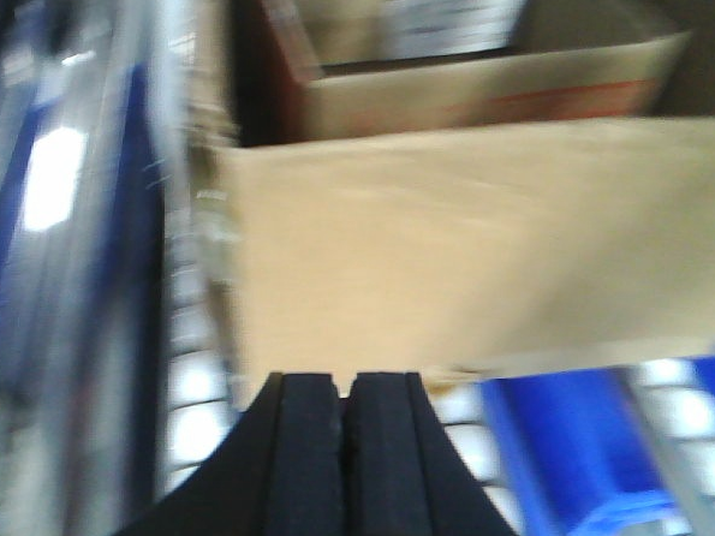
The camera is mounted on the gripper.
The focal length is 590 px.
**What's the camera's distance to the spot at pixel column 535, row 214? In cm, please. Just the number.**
24.6

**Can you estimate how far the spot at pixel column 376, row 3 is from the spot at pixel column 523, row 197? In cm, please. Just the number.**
23.3

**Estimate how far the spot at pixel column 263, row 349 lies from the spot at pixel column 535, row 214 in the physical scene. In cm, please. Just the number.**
13.4

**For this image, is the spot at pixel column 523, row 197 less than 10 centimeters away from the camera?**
no

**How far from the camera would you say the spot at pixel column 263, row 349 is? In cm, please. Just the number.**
27.5

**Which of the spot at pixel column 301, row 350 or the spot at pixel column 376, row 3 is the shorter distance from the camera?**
spot at pixel column 301, row 350

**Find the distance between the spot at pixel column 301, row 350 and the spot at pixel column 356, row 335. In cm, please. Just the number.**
2.7

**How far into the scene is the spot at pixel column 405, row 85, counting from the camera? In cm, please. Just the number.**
29.4

